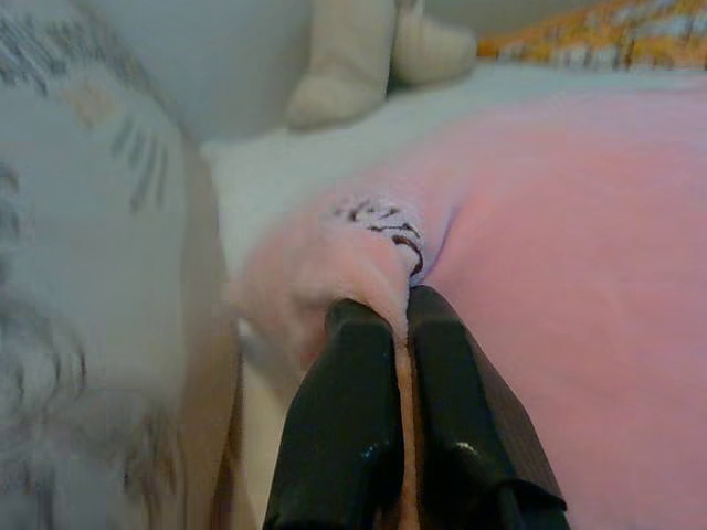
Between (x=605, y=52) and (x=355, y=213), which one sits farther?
(x=605, y=52)

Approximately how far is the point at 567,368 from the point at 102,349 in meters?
0.222

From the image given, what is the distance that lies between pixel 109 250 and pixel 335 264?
26.2 centimetres

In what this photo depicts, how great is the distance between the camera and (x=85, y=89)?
1.497 feet

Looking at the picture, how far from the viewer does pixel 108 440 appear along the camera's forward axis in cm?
19.6

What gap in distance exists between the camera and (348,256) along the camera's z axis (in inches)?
3.64

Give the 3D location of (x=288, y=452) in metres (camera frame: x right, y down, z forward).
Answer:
(-0.009, 0.025, 0.061)

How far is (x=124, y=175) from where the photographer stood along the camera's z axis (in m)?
0.408

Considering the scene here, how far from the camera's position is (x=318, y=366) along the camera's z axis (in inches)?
2.78

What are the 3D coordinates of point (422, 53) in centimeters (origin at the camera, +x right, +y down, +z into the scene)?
(14.5, -47.1, 99.7)

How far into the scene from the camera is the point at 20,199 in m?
0.251

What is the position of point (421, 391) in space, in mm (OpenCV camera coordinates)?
(10, 18, 67)

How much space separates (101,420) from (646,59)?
0.975 m

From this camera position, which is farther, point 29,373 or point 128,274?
point 128,274

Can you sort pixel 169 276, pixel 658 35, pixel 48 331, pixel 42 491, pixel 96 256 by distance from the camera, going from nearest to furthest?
1. pixel 42 491
2. pixel 48 331
3. pixel 96 256
4. pixel 169 276
5. pixel 658 35

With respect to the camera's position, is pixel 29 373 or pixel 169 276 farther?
pixel 169 276

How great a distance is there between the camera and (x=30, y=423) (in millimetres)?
172

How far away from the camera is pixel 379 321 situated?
0.258ft

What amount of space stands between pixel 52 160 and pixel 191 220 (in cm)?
21.5

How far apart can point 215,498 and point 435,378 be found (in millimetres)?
267

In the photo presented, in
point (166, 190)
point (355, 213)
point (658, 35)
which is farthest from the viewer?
point (658, 35)

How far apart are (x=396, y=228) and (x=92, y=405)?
174 mm

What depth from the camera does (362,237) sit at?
97 millimetres
